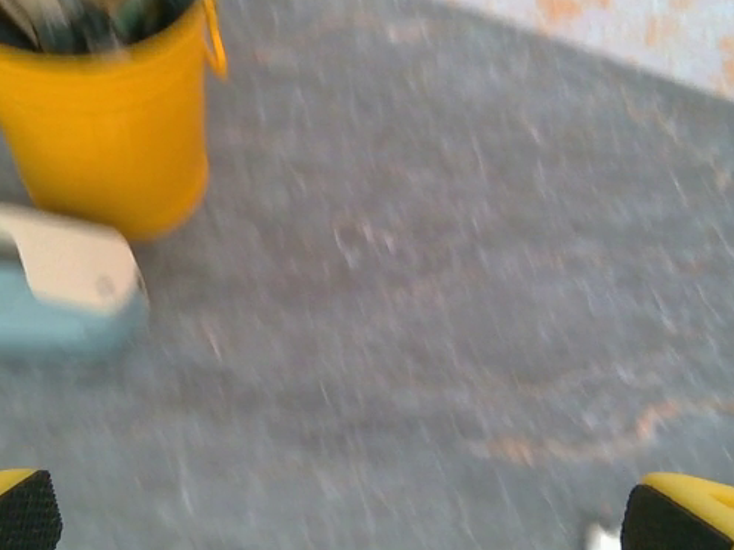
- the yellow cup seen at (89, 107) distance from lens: 20 cm
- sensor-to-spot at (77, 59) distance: 20 cm
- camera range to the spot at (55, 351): 24 cm
